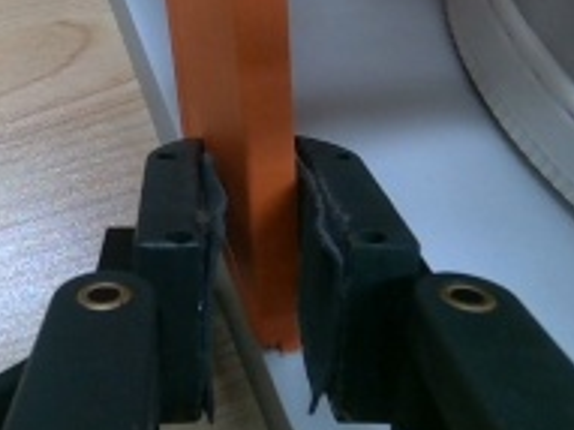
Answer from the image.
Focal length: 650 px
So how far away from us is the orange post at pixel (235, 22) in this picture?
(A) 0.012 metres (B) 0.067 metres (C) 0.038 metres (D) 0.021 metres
B
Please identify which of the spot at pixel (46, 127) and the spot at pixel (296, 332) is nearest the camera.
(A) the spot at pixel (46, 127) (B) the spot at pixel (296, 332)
B
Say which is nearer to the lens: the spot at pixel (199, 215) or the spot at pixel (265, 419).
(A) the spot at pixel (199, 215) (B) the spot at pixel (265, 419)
A
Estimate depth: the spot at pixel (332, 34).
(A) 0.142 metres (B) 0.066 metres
A
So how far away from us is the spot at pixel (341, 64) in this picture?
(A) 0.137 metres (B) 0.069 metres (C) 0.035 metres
A
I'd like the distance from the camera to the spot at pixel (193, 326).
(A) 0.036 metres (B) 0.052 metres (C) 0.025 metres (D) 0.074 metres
D
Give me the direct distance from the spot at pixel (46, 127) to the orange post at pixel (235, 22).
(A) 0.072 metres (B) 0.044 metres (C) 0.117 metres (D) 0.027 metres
A
